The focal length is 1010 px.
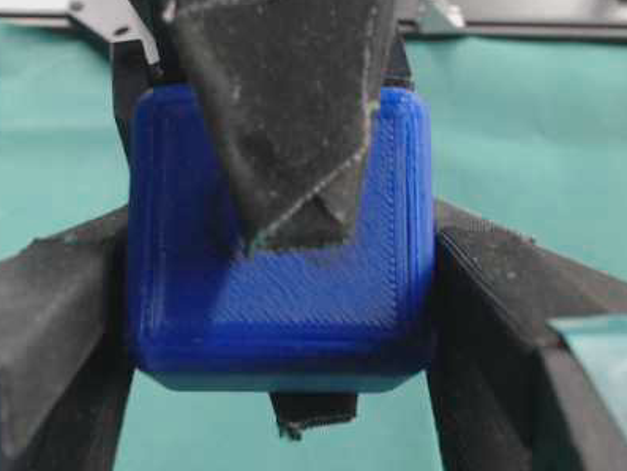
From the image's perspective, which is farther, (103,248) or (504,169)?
(504,169)

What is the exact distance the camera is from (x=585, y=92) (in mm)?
617

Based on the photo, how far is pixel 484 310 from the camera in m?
0.123

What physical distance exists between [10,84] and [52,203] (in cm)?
10.0

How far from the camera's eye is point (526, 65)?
24.63 inches

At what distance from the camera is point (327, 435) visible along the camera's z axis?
0.468m

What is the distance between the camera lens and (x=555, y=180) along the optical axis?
0.575 m

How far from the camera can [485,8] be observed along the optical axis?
0.677m

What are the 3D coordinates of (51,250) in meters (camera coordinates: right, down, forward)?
(-0.035, 0.002, 0.132)

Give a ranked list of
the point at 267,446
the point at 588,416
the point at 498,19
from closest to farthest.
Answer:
1. the point at 588,416
2. the point at 267,446
3. the point at 498,19

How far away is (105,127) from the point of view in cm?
57.5

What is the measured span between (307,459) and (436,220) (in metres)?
0.322

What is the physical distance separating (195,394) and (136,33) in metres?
0.237

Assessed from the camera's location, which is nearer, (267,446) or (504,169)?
(267,446)

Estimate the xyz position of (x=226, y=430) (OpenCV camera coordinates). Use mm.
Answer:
(-40, 90, 466)

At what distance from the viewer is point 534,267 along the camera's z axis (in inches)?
5.04

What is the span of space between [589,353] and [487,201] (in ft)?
1.539

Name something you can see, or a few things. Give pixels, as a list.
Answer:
- block (280, 290)
